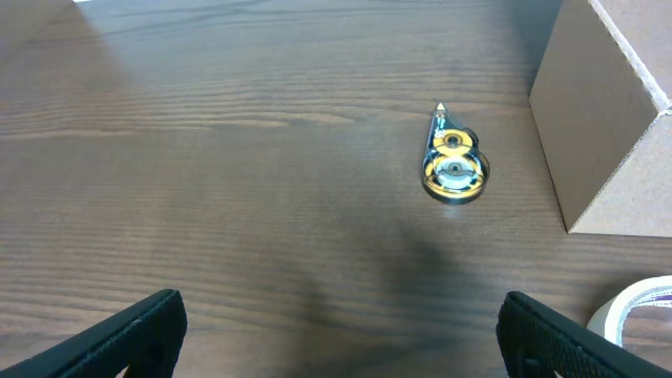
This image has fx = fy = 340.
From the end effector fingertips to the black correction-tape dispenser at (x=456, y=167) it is 180 mm.
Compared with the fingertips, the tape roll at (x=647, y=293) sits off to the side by 155 mm right.
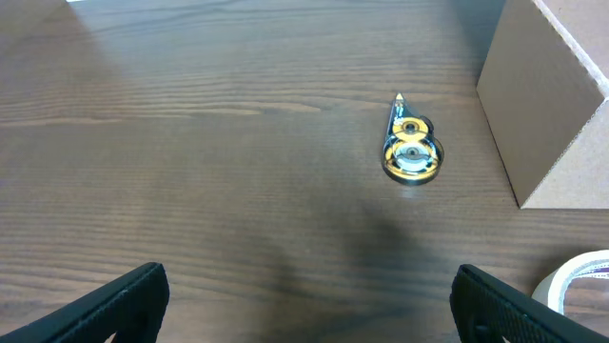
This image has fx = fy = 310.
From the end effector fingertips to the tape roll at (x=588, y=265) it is 173 mm.
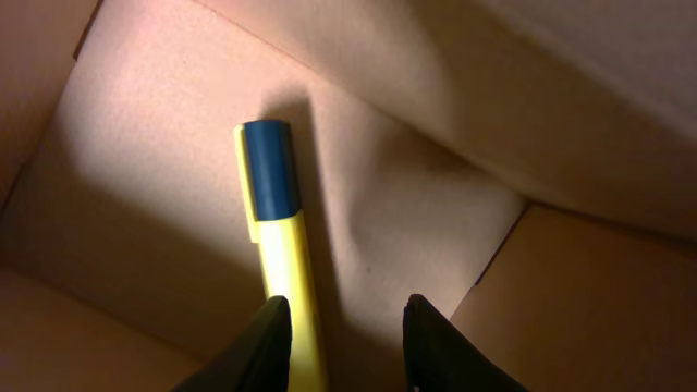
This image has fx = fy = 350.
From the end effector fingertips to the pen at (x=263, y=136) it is 69 mm.
